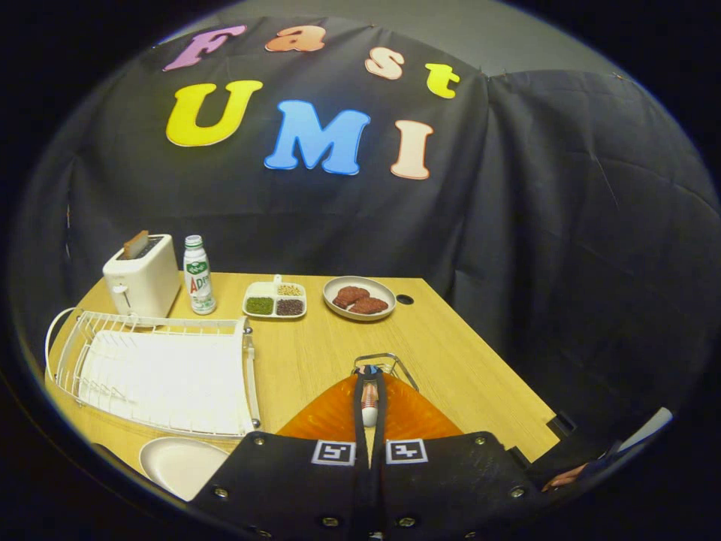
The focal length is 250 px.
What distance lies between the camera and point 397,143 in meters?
0.848

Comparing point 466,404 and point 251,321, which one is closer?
point 466,404

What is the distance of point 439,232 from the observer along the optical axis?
1.047m

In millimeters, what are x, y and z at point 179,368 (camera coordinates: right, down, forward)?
(-316, 186, 304)

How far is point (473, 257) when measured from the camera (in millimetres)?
1023

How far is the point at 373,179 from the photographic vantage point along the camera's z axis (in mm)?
879

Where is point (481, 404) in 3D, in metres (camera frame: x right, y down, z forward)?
(0.206, 0.262, 0.324)

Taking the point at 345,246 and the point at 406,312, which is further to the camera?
the point at 345,246

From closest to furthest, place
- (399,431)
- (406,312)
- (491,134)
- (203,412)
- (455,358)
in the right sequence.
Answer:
1. (399,431)
2. (203,412)
3. (455,358)
4. (406,312)
5. (491,134)

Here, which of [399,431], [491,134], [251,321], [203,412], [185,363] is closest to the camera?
[399,431]

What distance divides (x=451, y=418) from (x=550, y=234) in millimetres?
808

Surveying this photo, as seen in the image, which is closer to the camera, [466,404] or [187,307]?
[466,404]

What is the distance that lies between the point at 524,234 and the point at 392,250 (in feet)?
1.839

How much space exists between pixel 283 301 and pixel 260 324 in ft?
0.312

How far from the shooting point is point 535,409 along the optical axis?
29.1 centimetres

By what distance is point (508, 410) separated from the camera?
0.302 metres

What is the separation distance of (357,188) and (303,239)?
0.292 meters

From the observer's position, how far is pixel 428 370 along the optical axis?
1.358 ft

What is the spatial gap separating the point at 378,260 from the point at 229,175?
2.246 ft

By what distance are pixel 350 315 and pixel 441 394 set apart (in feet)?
0.925

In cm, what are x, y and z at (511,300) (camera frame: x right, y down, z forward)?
(61.9, 13.4, 86.8)

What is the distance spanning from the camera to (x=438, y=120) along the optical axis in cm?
85.1

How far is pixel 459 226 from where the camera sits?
1067 mm
